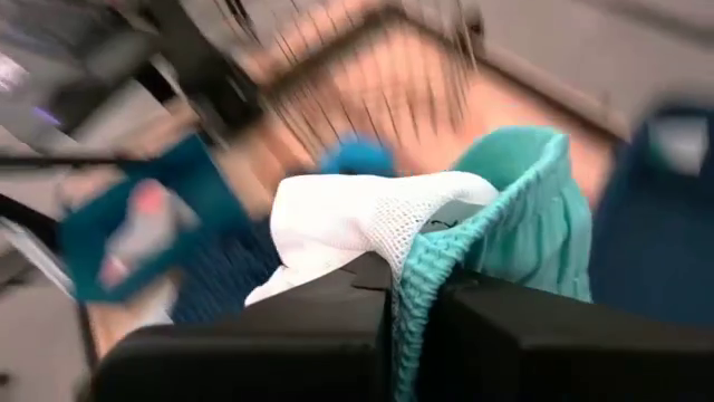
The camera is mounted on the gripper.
**Question:** Find the distance between the point at (x=270, y=180) and the camera.
**Answer:** Roughly 59.6 cm from the viewpoint.

**Question:** Please determine whether the point at (x=659, y=226) is closer to the camera than the point at (x=38, y=118). Reply YES or NO.
**Answer:** YES

**Question:** Distance of the point at (x=194, y=296) from the lens?
**Answer:** Roughly 45.1 cm from the viewpoint.

**Question:** Estimate how far from the lens the point at (x=657, y=293) is.
**Answer:** Close to 38.0 cm.

**Question:** Work out how far the point at (x=227, y=147) is from the camera's viewpoint.
**Answer:** Looks like 65.7 cm.

**Question:** How far back from the lens is the point at (x=581, y=158)?
**Answer:** Maybe 48.2 cm.

